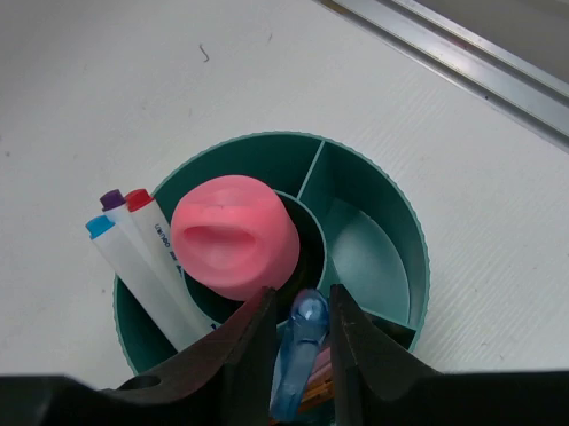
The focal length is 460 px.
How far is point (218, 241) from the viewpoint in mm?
154

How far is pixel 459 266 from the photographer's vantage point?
0.286m

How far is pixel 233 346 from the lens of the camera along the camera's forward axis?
0.094m

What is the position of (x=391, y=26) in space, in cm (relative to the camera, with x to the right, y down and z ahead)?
(9.0, -15.6, 38.1)

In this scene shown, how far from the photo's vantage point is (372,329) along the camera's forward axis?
0.101m

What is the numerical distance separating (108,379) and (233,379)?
0.837ft

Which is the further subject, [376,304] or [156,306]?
[376,304]

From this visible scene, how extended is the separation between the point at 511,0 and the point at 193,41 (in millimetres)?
260

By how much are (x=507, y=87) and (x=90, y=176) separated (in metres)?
0.330

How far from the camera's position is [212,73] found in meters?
0.380

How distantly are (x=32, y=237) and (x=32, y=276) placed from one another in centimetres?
3.1

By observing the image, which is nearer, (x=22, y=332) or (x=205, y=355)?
(x=205, y=355)

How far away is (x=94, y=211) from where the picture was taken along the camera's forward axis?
0.352 m

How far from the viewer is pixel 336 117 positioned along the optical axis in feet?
1.130

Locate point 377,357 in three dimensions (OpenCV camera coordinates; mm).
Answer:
(18, 28, 84)

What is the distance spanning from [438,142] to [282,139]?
0.142 metres

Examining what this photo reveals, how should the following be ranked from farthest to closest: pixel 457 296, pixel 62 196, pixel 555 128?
1. pixel 62 196
2. pixel 555 128
3. pixel 457 296

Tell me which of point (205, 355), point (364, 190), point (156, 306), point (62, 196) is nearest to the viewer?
point (205, 355)

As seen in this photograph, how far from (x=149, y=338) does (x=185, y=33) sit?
27.8 centimetres

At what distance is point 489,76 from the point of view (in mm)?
348

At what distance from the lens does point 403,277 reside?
259mm

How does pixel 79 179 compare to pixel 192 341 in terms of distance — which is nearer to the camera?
pixel 192 341

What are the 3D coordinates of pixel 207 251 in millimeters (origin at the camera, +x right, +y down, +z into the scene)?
(-26, 13, 156)
